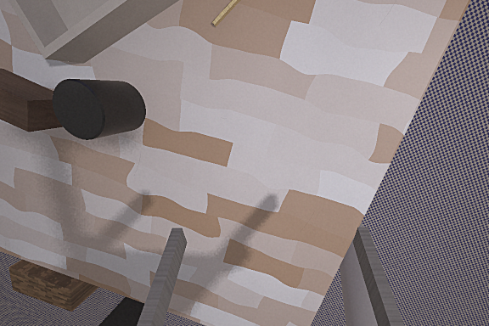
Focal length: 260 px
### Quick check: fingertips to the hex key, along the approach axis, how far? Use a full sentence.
Projected onto the approach axis, the distance from the fingertips to the hex key comes to 137 millimeters.

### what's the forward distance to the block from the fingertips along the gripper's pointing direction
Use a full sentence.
The along-axis distance from the fingertips to the block works out to 109 millimeters.

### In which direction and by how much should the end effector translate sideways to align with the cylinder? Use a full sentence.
The lateral shift required before the jaws line up with the cylinder is 118 millimeters left.

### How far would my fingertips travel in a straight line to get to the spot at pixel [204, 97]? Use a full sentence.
Right now, the spot at pixel [204, 97] is 139 millimeters from the gripper tips.

